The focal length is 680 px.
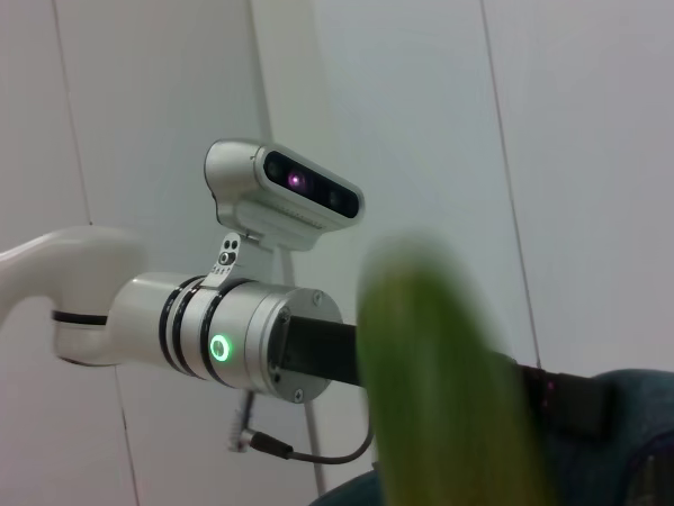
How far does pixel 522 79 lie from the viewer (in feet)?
1.95

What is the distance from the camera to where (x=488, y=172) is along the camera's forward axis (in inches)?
26.16

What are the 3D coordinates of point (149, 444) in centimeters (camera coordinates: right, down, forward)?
(-36.1, 37.0, 131.8)

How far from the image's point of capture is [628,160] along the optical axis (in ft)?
1.66

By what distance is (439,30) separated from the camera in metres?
0.70

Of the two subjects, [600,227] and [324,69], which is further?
[324,69]

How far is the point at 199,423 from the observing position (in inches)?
52.71

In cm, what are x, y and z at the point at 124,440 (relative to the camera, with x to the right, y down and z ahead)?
(-40.0, 35.3, 129.0)

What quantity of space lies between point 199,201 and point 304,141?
0.28 m

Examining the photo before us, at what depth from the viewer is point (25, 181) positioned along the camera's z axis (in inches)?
48.04

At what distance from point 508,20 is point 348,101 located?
14.25 inches

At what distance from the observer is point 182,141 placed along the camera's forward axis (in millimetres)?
1296

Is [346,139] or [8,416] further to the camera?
[8,416]

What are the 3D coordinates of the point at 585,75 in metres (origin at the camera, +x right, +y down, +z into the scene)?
(0.191, -0.136, 0.529)

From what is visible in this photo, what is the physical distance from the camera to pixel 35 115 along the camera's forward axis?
1221 millimetres

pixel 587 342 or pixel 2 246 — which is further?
pixel 2 246

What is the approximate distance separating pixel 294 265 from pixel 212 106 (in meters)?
0.34

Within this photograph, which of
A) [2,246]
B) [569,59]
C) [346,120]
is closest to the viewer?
[569,59]

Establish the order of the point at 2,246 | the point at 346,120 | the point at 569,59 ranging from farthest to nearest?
the point at 2,246 → the point at 346,120 → the point at 569,59

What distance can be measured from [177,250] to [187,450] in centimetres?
39.4

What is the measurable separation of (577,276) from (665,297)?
8.7 centimetres

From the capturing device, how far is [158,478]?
133.0cm

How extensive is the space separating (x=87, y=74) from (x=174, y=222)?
0.30 metres
